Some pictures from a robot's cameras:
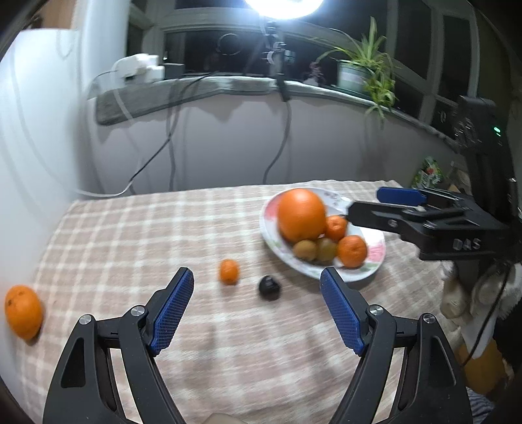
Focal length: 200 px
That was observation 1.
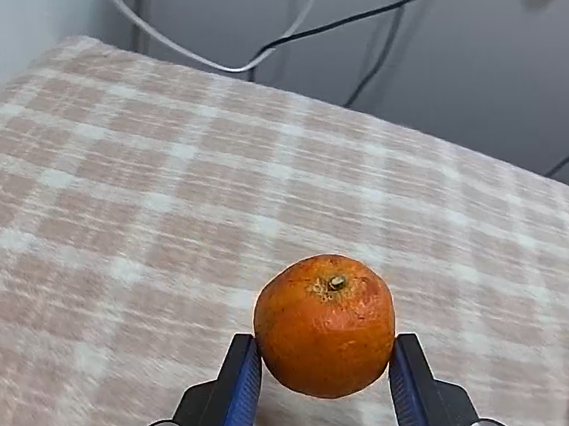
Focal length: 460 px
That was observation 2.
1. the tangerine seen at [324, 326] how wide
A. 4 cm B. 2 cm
A
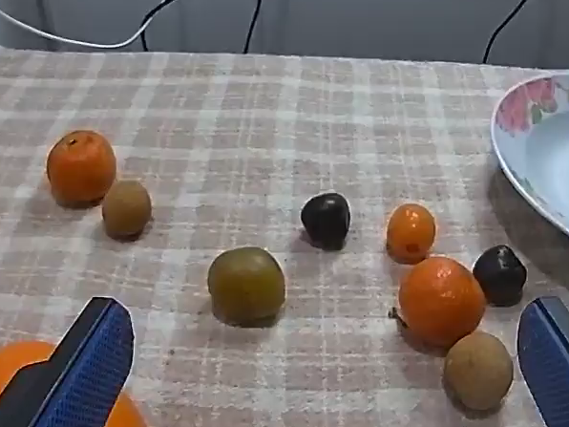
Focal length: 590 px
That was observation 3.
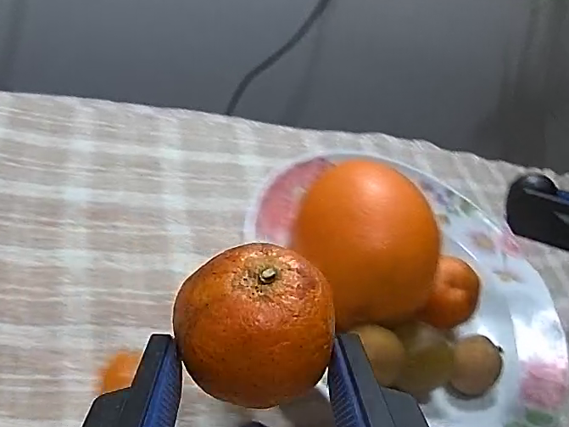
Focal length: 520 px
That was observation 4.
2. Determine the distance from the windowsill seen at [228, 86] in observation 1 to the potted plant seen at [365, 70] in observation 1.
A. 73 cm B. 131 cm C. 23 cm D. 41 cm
D
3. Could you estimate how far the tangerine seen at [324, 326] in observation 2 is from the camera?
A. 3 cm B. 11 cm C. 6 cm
B
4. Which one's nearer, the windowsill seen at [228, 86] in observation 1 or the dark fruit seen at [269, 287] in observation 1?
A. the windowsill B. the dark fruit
B
